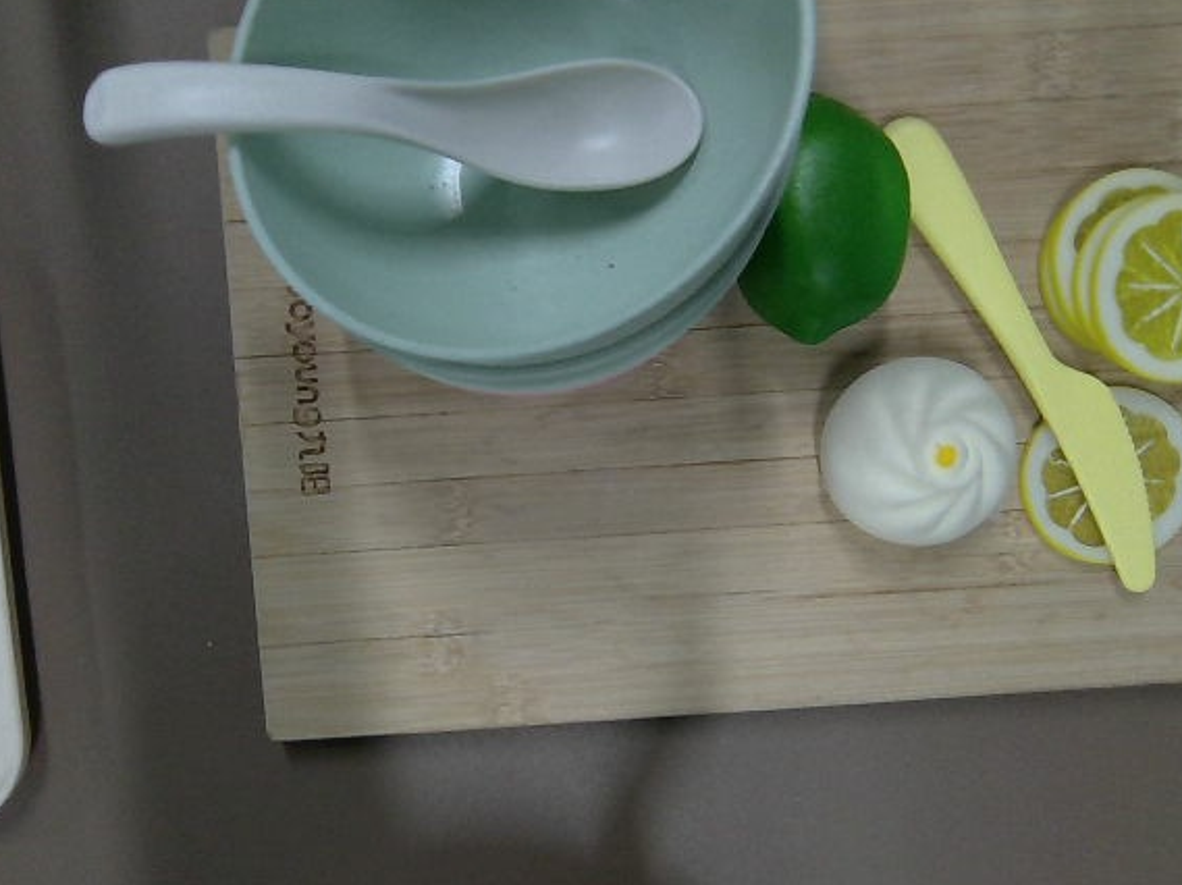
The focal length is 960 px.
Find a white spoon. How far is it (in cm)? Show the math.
Location: (404, 111)
Edges: (86, 125), (703, 125)
Apparent span = 703 - 86 = 617 px
Real span ~ 14.7 cm
Depth = focal length * real span / apparent span = 960 * 14.7 / 617 = 22.9 cm
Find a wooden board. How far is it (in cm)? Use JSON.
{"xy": [611, 591], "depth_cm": 32.6}
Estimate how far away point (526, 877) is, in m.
0.349
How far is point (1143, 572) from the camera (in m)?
0.321
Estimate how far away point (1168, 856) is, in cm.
34.6
